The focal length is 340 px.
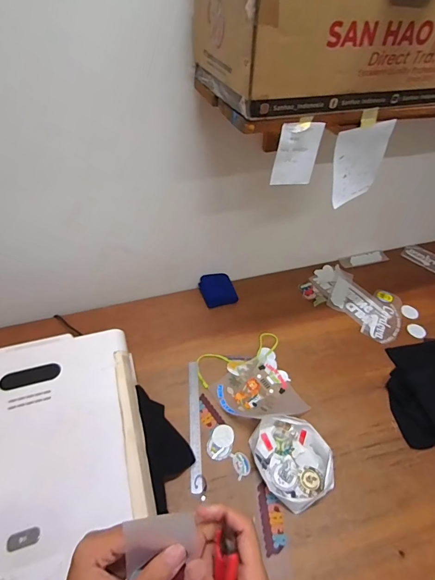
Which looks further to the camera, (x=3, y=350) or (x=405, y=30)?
(x=3, y=350)

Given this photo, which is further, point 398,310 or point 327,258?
point 327,258

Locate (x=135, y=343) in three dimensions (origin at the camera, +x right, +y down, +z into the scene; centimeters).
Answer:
(-24.0, 15.9, 100.6)

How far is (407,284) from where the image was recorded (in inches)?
50.20

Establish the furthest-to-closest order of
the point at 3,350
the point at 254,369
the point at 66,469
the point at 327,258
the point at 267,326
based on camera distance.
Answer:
the point at 327,258, the point at 267,326, the point at 254,369, the point at 3,350, the point at 66,469

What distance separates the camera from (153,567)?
27.6 centimetres

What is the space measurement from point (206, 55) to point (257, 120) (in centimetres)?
21.6

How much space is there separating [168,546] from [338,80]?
2.065 ft

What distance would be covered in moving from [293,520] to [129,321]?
0.684 m

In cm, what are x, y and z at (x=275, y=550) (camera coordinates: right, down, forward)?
(11.8, 52.8, 69.4)

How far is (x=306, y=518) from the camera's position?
0.730 metres

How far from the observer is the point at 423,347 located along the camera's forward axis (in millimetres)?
1048

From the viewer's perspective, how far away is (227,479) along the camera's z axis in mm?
778

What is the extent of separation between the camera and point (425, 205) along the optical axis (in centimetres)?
130.7

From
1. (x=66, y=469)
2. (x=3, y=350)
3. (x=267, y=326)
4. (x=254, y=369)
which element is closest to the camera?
(x=66, y=469)

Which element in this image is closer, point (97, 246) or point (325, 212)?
point (97, 246)

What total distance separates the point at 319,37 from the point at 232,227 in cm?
66.7

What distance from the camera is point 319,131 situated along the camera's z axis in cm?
57.7

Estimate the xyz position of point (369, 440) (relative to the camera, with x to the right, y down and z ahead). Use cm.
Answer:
(37.8, 37.4, 85.1)

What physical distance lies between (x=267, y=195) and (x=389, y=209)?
0.537 m

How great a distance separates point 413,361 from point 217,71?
922mm

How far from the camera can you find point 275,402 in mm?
911

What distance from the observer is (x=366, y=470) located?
810 mm
